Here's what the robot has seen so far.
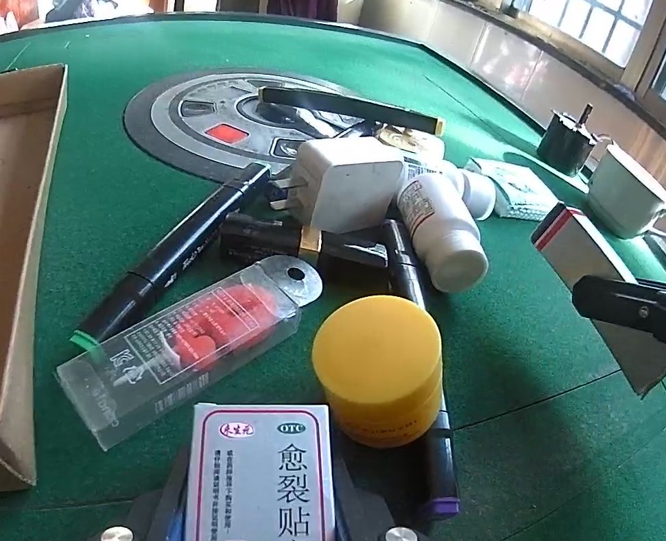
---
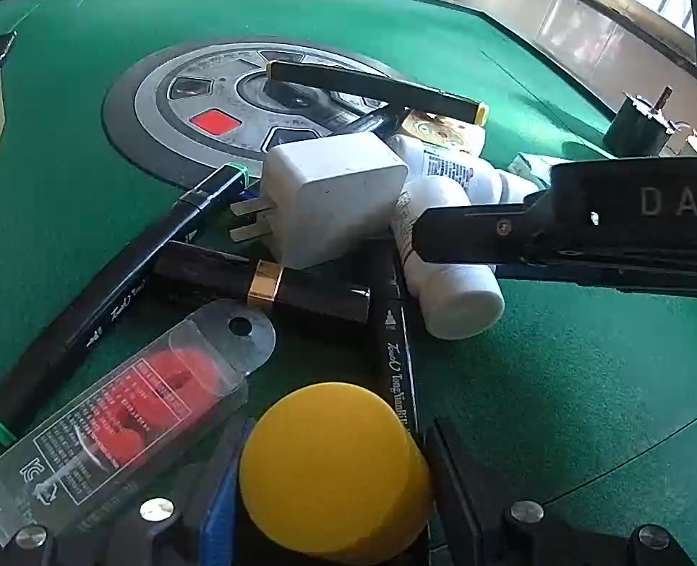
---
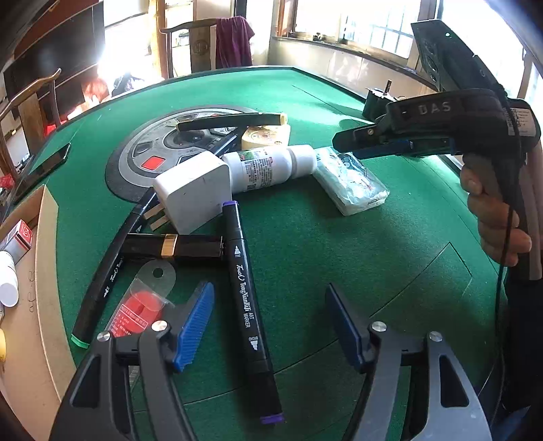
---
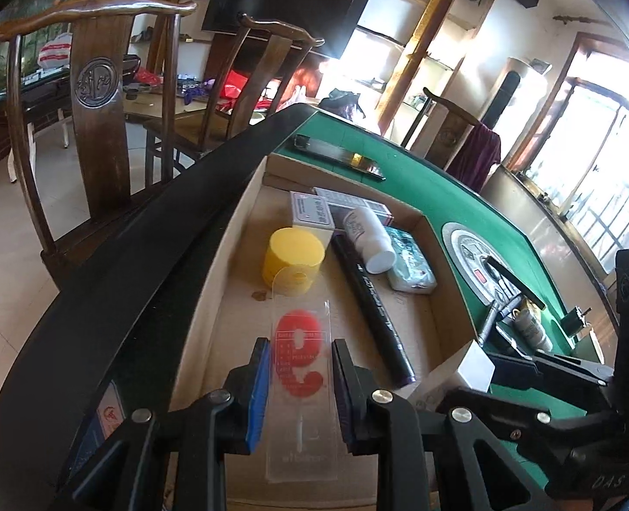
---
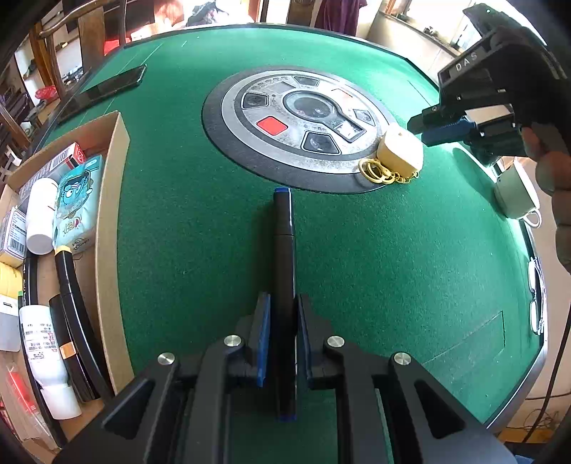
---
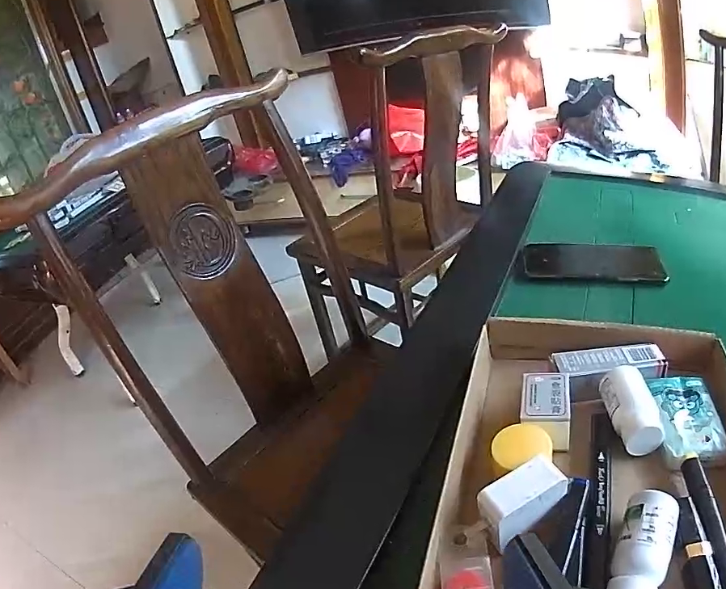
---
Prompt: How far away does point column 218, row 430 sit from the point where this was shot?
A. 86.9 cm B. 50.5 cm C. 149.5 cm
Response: C

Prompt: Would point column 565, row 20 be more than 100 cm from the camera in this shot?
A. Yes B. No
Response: A

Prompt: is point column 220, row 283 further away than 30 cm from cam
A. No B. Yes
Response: B

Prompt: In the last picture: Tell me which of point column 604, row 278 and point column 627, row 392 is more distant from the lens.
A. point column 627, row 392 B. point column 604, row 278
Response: B

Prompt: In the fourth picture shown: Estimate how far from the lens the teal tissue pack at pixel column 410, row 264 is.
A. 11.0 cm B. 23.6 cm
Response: B

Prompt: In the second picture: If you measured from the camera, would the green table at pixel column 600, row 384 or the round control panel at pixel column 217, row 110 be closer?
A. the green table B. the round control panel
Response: A

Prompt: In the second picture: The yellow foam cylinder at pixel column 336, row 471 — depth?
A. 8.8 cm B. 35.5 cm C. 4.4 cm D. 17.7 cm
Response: A

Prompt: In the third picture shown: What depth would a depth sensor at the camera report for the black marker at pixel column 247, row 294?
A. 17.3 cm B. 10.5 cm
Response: B

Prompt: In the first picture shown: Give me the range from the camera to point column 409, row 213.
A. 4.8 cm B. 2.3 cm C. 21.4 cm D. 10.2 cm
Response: C

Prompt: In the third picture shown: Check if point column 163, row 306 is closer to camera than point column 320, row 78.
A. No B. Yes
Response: B

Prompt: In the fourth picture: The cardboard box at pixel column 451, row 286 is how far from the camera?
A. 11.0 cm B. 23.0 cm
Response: B

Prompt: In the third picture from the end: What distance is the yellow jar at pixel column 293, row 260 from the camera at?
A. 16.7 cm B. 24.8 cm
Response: A

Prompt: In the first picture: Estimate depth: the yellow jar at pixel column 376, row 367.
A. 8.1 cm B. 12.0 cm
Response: B

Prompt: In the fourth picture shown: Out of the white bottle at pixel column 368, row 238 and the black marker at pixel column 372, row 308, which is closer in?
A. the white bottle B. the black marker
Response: B

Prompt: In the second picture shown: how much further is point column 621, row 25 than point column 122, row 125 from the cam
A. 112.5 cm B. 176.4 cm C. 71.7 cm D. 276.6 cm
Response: C

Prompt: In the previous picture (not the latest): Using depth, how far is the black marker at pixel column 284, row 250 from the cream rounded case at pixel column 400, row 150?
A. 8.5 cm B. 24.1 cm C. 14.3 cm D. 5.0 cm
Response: C

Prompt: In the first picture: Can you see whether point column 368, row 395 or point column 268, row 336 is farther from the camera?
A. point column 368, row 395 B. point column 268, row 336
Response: B

